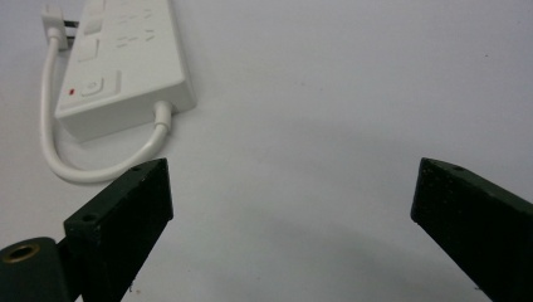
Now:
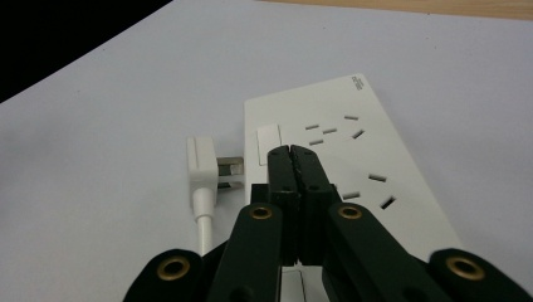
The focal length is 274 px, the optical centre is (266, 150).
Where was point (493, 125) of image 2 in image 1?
[228, 0]
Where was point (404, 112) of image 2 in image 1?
[189, 0]
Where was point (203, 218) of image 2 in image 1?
[52, 38]
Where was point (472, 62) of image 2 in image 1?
out of view
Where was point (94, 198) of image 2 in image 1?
out of view
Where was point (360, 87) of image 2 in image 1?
out of view
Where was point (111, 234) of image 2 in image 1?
out of view
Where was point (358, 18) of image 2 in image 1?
out of view
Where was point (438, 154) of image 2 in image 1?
[197, 13]
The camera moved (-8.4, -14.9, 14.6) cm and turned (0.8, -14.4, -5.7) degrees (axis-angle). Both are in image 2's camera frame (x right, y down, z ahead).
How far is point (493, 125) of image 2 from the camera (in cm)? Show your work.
Same point in image 1: (228, 0)
Lens distortion: small
With the camera's turn undone = (228, 0) rotated by (-0.8, 14.4, 5.7) degrees = (312, 5)
Shift in x = 312 − 493 = -181 px
Pixels from centre = 312 − 266 = 46 px
Depth = (focal length × move right − pixels from centre × move ahead) ÷ shift = (274 × (-8.4) − 46 × 14.6) ÷ (-181) = (-2301.6 − 671.6) ÷ (-181) = -2973.2 ÷ (-181) = 16.4 cm
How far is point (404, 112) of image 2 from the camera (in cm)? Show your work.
Same point in image 1: (189, 0)
Lens distortion: small
With the camera's turn undone = (189, 0) rotated by (-0.8, 14.4, 5.7) degrees = (274, 6)
Shift in x = 274 − 404 = -130 px
Pixels from centre = 274 − 266 = 8 px
Depth = (focal length × move right − pixels from centre × move ahead) ÷ shift = (274 × (-8.4) − 8 × 14.6) ÷ (-130) = (-2301.6 − 116.8) ÷ (-130) = -2418.4 ÷ (-130) = 18.6 cm
